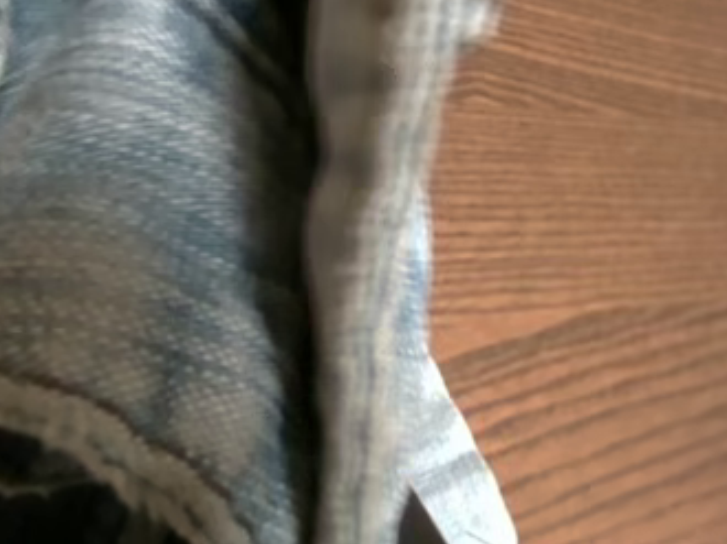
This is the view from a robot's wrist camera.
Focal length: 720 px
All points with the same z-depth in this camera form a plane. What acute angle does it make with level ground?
31°.
